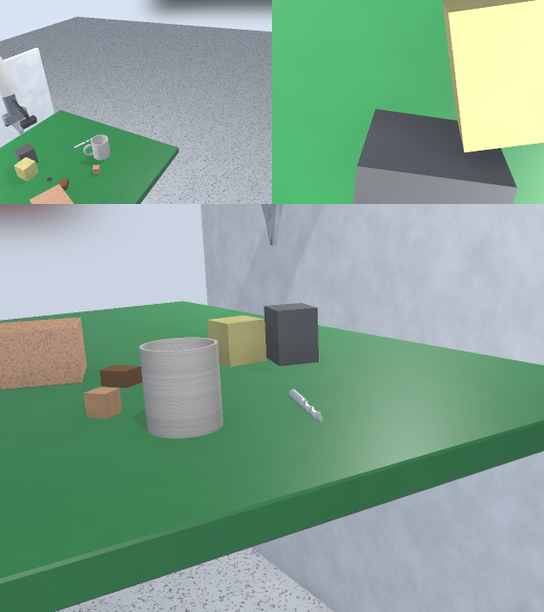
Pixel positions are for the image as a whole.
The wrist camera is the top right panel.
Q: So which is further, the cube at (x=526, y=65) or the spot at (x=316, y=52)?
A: The spot at (x=316, y=52).
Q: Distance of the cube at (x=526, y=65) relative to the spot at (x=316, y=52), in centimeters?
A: Around 11.0 centimeters.
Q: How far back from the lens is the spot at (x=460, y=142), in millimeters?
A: Around 210 millimeters.
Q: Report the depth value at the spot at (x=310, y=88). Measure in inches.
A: Around 9.4 inches.
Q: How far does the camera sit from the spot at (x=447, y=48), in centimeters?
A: Around 22.9 centimeters.
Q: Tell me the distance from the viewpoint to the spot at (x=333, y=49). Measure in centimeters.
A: Around 23.1 centimeters.
